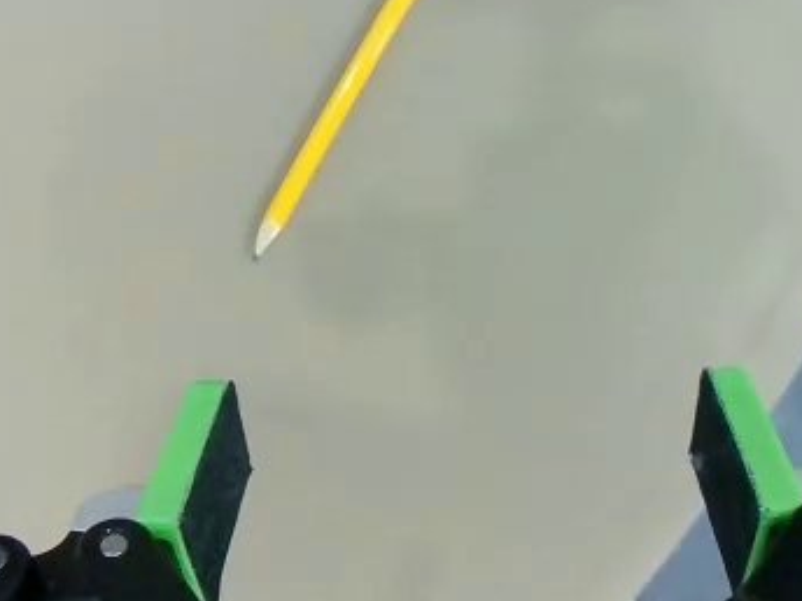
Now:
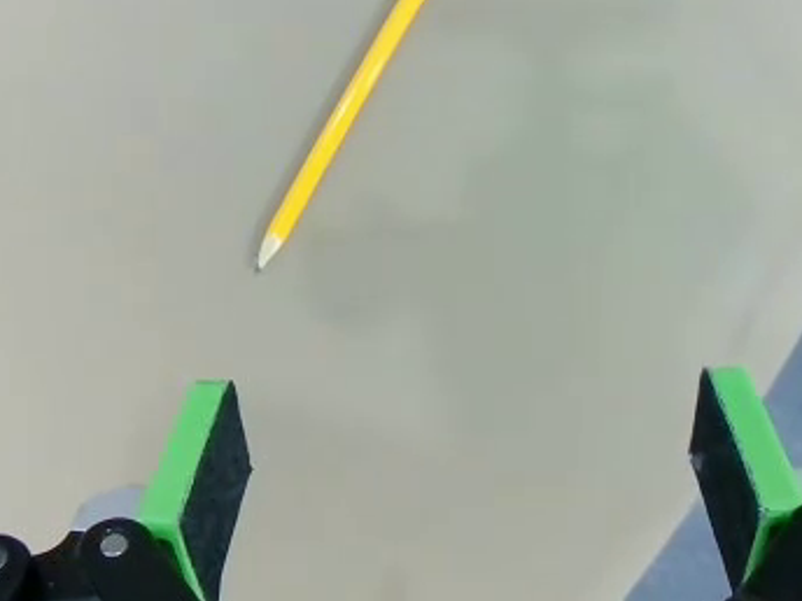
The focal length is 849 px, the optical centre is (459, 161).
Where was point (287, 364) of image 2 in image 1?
[285, 357]
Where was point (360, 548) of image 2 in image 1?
[362, 546]
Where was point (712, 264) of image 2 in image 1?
[733, 253]
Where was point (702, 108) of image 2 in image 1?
[726, 89]
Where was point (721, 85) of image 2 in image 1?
[745, 64]
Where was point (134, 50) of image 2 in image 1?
[121, 26]
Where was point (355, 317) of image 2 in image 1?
[357, 308]
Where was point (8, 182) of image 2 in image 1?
out of view
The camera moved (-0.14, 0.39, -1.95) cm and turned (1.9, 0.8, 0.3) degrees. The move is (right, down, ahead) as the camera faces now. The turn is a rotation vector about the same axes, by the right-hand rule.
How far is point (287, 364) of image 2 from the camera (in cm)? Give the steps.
Match in image 1: (285, 357)
Lens distortion: small
Corrected for the turn = (285, 357) rotated by (-1.9, -0.8, -0.3) degrees = (272, 388)
Disparity in y = 388 - 364 = 24 px
Pixels from centre = 388 - 161 = 227 px
Depth = (focal length * move down - pixels from centre * move ahead) / disparity = (849 * 0.39 - 227 * (-1.95)) / 24 = (331.11 - (-442.65)) / 24 = 773.76 / 24 = 32.2 cm
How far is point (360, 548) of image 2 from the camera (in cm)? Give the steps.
Match in image 1: (362, 546)
Lens distortion: too large to triangulate
Depth ≈ 35.3 cm
